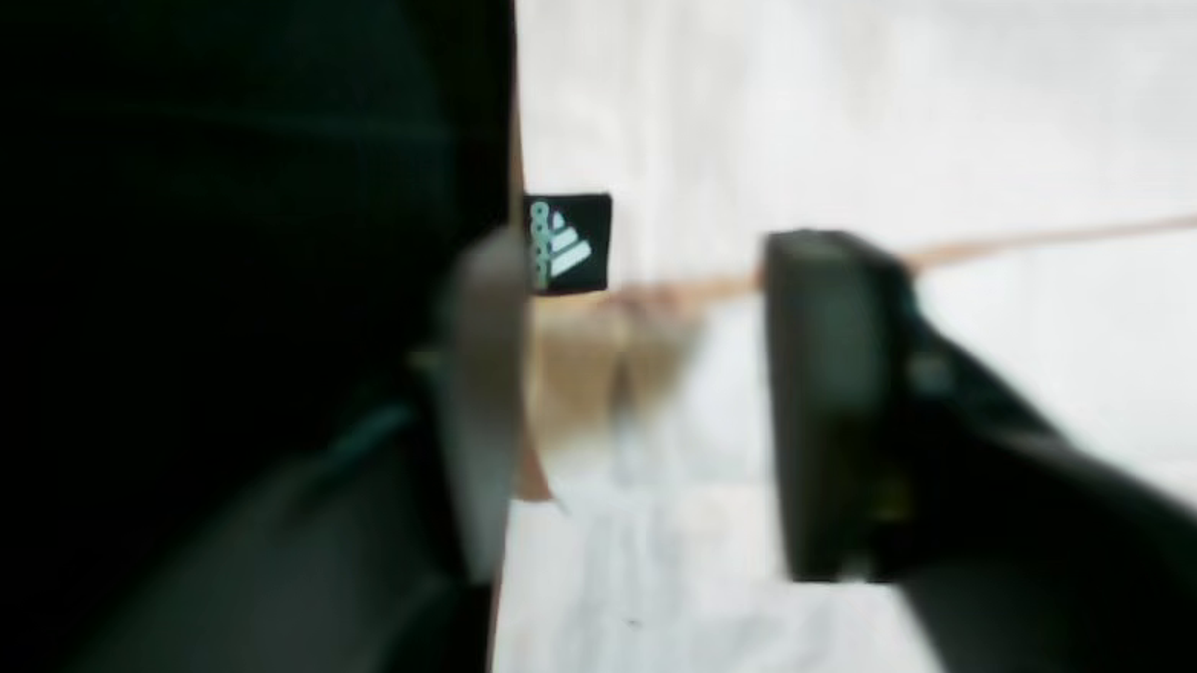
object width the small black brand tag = 15 mm
